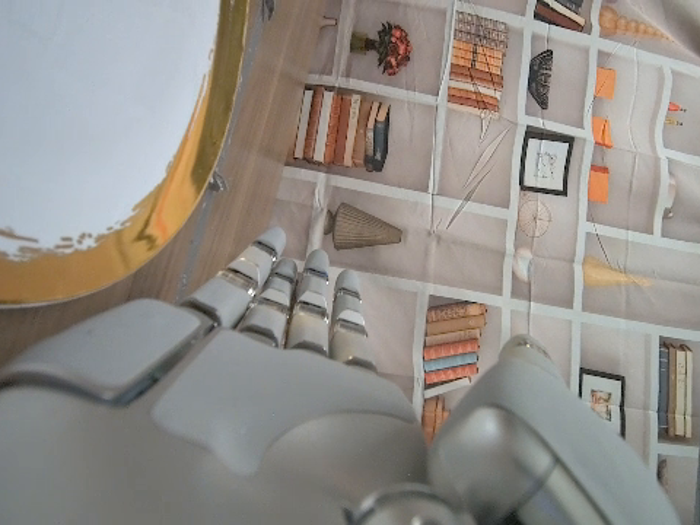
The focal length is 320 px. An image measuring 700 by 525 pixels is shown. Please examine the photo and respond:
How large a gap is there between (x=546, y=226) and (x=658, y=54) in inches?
17.00

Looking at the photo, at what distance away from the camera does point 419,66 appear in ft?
2.046

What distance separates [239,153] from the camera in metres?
0.328

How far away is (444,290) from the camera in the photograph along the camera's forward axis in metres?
0.578

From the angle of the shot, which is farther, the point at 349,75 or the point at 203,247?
the point at 349,75

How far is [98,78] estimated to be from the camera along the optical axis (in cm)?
13.5

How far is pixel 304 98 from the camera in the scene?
59.5 cm

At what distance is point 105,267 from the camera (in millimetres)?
145

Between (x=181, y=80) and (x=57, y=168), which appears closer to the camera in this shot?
(x=57, y=168)

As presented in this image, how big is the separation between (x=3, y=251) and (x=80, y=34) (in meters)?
0.078

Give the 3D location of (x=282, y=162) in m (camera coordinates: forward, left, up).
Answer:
(0.538, 0.111, 0.151)

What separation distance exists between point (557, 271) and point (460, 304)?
0.662ft

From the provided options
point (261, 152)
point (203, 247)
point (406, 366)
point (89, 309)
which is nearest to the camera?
point (89, 309)

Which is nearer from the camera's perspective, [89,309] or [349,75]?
[89,309]

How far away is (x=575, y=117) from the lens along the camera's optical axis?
644mm

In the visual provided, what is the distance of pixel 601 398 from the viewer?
1.933 feet

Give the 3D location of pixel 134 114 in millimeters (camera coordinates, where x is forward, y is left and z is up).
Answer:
(161, 105, 67)

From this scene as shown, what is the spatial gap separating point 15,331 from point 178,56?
0.491ft

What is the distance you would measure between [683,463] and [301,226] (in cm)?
81.9

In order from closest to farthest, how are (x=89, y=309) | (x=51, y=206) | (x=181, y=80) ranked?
(x=51, y=206)
(x=89, y=309)
(x=181, y=80)

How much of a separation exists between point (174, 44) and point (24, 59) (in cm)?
9.2

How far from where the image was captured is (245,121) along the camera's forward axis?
0.325 m

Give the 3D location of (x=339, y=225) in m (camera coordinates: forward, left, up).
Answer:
(0.571, 0.019, 0.060)
